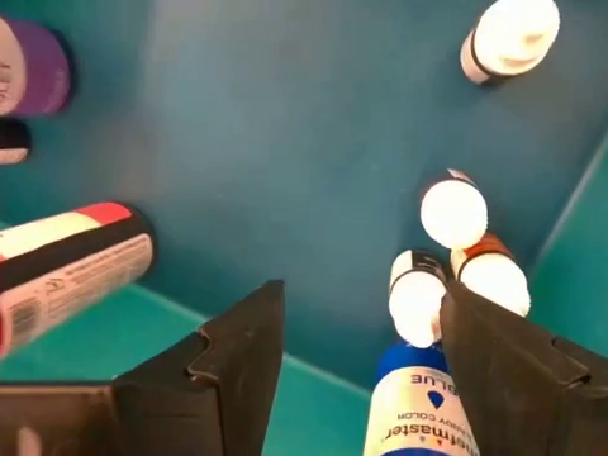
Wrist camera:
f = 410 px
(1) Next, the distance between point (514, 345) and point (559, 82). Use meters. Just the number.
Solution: 0.097
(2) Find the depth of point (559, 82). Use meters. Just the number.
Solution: 0.123
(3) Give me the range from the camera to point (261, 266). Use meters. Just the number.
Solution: 0.164
